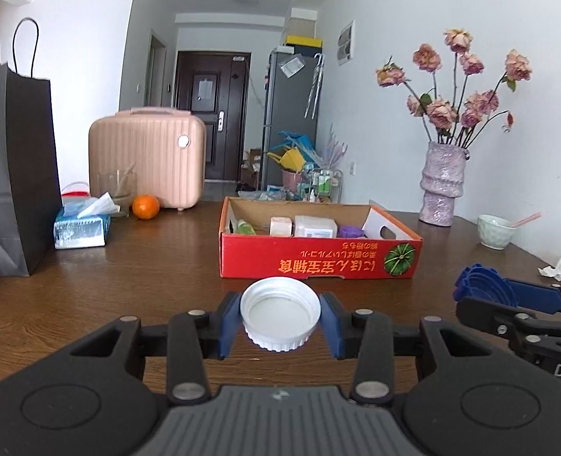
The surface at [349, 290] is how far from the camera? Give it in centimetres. 45.3
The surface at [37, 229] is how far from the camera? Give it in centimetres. 41.4
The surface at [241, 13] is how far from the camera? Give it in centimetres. 386.1
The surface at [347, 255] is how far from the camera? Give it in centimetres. 46.9
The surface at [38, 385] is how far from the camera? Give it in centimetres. 4.8
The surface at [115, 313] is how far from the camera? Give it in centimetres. 33.9
